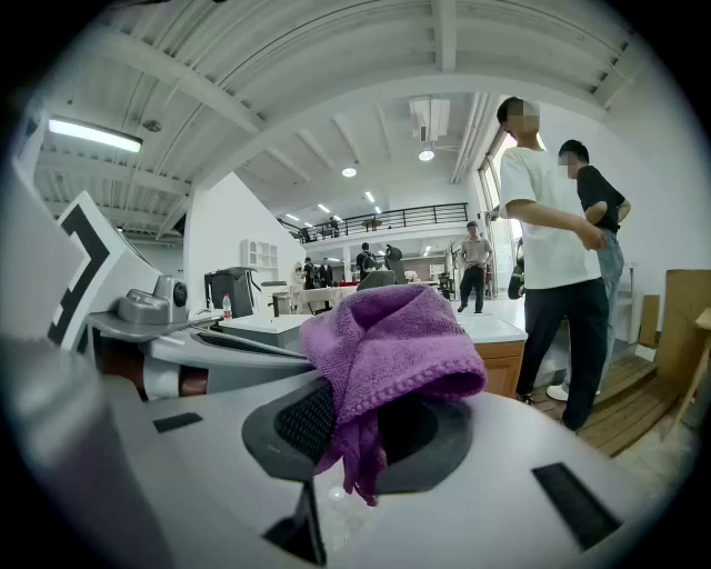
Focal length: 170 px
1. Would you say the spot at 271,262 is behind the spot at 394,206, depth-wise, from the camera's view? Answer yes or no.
No.
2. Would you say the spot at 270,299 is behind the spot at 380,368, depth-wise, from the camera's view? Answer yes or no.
Yes.
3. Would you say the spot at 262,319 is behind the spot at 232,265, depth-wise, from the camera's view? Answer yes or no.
No.
